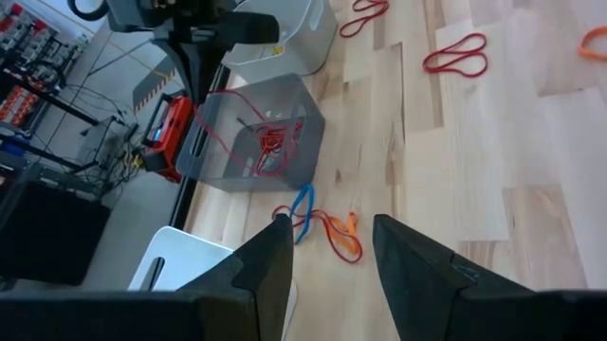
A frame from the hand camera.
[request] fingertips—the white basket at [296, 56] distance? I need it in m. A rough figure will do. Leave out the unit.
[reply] 0.41
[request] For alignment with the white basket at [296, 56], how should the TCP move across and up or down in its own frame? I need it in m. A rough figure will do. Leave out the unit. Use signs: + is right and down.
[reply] [-0.03, -0.06]
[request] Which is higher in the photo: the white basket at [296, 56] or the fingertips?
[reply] the white basket at [296, 56]
